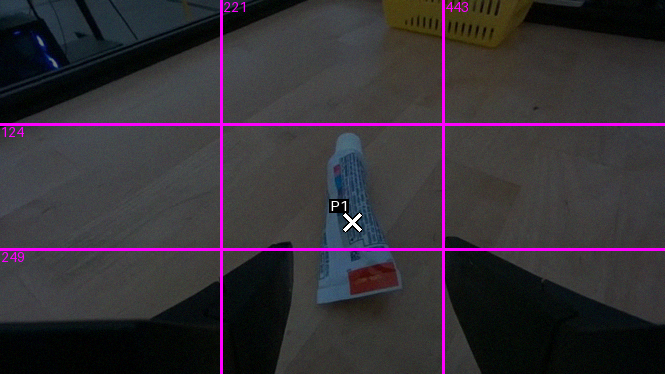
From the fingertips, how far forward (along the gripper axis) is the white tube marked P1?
39 millimeters
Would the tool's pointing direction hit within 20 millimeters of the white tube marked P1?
yes
